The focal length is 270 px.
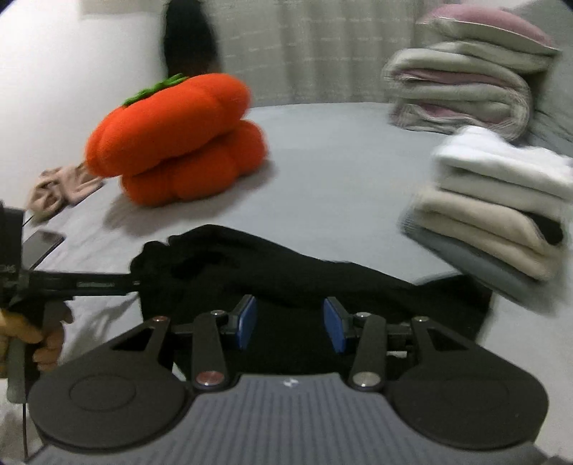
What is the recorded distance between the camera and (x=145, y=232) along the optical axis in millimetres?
419

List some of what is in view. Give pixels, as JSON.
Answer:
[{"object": "beige cloth", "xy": [57, 189]}, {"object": "phone", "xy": [41, 243]}]

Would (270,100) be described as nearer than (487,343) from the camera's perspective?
No

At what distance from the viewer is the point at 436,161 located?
0.248 metres

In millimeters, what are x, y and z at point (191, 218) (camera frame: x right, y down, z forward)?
(-165, -32, 434)

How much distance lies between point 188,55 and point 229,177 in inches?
86.69

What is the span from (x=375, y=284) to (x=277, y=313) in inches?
3.52

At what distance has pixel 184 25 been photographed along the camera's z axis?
170.5 cm

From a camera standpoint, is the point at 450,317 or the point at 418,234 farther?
the point at 418,234

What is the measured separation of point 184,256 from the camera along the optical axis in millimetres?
309

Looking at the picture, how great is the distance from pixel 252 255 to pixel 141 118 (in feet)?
0.957

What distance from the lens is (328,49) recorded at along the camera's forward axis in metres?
1.761

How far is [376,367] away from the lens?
0.062 meters

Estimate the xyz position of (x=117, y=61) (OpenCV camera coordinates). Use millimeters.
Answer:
(-1401, -1443, 1479)

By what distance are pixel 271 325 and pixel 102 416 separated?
7.11 inches

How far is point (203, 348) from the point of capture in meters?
0.072

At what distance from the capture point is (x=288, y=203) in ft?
1.405

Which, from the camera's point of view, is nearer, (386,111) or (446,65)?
(446,65)
